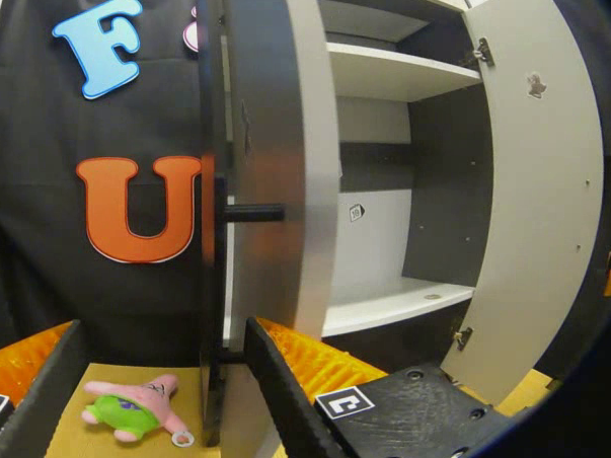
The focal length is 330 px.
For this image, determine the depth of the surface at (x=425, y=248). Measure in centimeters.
66.6
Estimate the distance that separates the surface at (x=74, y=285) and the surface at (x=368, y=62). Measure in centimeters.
78.0
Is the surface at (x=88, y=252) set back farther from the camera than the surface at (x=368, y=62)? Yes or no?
Yes.
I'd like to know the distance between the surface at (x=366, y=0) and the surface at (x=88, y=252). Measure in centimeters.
80.2
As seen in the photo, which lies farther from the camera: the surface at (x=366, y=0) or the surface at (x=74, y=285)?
surface at (x=74, y=285)
